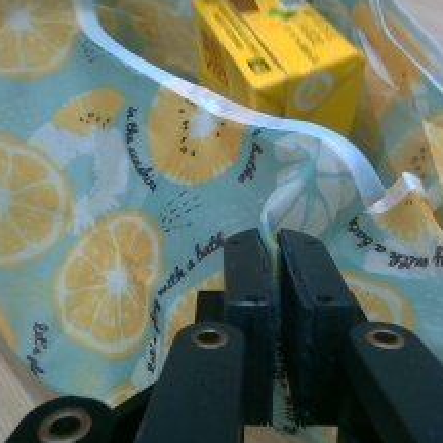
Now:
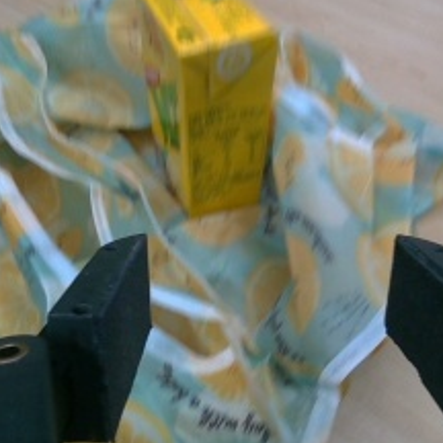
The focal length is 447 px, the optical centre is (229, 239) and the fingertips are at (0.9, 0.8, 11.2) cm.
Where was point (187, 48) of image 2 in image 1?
[263, 81]
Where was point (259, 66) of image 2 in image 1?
[342, 90]
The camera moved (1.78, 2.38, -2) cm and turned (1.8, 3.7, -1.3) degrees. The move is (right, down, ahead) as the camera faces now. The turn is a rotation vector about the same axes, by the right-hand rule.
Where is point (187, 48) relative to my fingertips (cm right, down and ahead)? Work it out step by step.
In image 1: (263, 81)
Lens distortion: small
Without the rotation = (263, 81) rotated by (-1.8, -3.7, 1.3) degrees = (237, 98)
Disparity in x = 237 - 187 = 50 px
Pixels from centre = 237 - 229 = 8 px
Depth = (focal length · move right - pixels from centre · move ahead) / disparity = (447 · 1.78 - 8 · (-2)) / 50 = (795.66 - (-16)) / 50 = 811.66 / 50 = 16.2 cm
Right of the camera = (x - centre x) · depth / focal length = (187 - 229) · 16.2 / 447 = -1.5 cm
Down from the camera = (y - centre y) · depth / focal length = (48 - 239) · 16.2 / 447 = -6.9 cm
From the fingertips = (right, down, depth) - fingertips = (-1.5, -6.9, 16.2) - (0.9, 0.8, 11.2) = (-2.4, -7.7, 5.0) cm
Is that point where the fingertips would close? no
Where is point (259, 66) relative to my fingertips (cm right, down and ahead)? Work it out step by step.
In image 1: (342, 90)
Lens distortion: small
Without the rotation = (342, 90) rotated by (-1.8, -3.7, 1.3) degrees = (314, 110)
Disparity in x = 314 - 259 = 55 px
Pixels from centre = 314 - 229 = 85 px
Depth = (focal length · move right - pixels from centre · move ahead) / disparity = (447 · 1.78 - 85 · (-2)) / 55 = (795.66 - (-170)) / 55 = 965.66 / 55 = 17.6 cm
Right of the camera = (x - centre x) · depth / focal length = (259 - 229) · 17.6 / 447 = 1.2 cm
Down from the camera = (y - centre y) · depth / focal length = (66 - 239) · 17.6 / 447 = -6.8 cm
From the fingertips = (right, down, depth) - fingertips = (1.2, -6.8, 17.6) - (0.9, 0.8, 11.2) = (0.3, -7.6, 6.4) cm
Is that point where the fingertips would close? no
